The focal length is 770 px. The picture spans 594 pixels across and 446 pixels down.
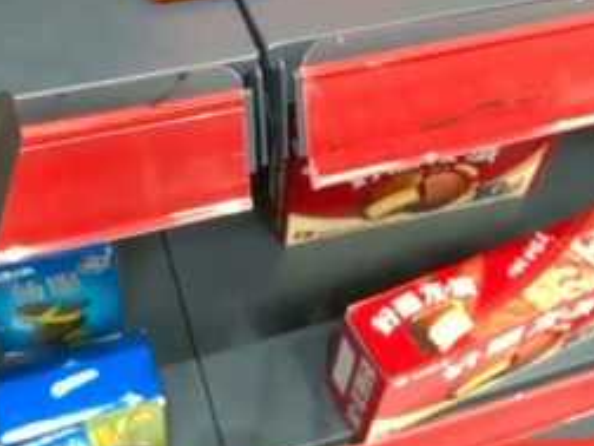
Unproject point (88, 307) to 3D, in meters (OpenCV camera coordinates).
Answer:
(-0.152, 0.061, 0.562)

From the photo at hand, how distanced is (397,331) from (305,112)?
302 mm

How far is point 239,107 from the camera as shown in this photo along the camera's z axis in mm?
230

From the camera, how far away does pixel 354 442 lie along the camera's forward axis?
1.899 feet

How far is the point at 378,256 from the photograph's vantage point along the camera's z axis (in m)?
0.664

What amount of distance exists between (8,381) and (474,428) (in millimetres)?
350

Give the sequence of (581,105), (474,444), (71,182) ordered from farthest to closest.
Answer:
(474,444) > (581,105) > (71,182)

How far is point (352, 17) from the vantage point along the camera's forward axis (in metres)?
0.241

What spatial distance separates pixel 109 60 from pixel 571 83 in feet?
0.520

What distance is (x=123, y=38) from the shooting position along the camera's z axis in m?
0.231

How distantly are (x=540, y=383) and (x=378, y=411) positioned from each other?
15.5 centimetres

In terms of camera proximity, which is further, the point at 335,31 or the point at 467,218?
the point at 467,218

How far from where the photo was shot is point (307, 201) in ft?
2.040

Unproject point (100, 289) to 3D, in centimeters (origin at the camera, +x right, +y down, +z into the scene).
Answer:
(-14.1, 4.6, 55.1)

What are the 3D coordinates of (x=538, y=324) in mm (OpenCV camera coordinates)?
(167, 69, 548)

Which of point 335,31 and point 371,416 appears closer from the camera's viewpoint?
point 335,31

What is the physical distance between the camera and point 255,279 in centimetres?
64.2

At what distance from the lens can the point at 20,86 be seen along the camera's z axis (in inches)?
8.49

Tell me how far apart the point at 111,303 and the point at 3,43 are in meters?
0.362

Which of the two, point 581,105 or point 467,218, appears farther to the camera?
point 467,218

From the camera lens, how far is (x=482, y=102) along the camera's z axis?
261mm

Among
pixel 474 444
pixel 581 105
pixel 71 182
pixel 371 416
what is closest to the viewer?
pixel 71 182

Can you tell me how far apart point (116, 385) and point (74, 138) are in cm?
27.9
